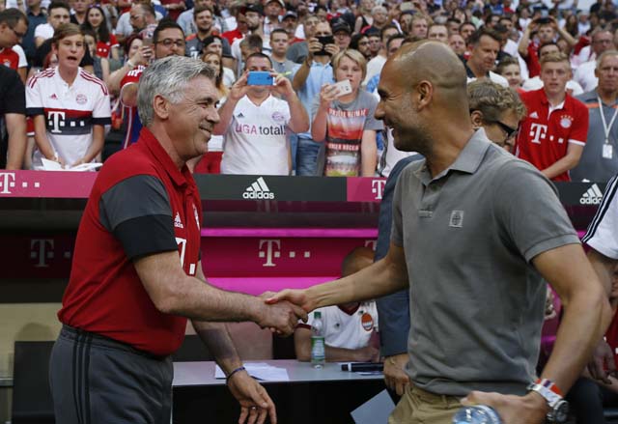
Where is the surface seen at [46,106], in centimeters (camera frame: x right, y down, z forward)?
(-203, -81, 695)

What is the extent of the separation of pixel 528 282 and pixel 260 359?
4.29 m

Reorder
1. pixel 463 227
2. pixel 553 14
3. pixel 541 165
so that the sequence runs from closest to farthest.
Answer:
pixel 463 227, pixel 541 165, pixel 553 14

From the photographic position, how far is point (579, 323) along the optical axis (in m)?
2.23

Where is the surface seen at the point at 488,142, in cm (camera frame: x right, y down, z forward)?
(54, -21, 269)

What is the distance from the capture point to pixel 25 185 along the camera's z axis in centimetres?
566

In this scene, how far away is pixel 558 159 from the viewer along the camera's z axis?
7.90m

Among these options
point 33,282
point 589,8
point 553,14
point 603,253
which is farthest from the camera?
point 589,8

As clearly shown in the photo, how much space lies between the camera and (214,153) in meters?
7.57

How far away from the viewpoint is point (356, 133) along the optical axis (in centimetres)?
742

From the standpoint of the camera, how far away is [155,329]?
3125mm

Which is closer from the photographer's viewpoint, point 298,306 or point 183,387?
point 298,306

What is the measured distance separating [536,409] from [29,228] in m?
5.26

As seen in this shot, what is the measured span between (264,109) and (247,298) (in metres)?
4.18

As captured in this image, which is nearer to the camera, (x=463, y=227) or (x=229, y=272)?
(x=463, y=227)

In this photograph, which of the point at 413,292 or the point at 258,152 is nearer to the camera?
the point at 413,292

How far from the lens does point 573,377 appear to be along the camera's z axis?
7.36ft

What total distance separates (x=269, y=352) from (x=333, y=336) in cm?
67

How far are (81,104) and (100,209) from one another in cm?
423

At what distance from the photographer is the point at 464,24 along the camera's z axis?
14.0 meters

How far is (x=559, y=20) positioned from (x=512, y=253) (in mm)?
18138

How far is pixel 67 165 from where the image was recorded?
6922 millimetres

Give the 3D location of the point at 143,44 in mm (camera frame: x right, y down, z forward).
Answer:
(-1585, -1598, 8602)
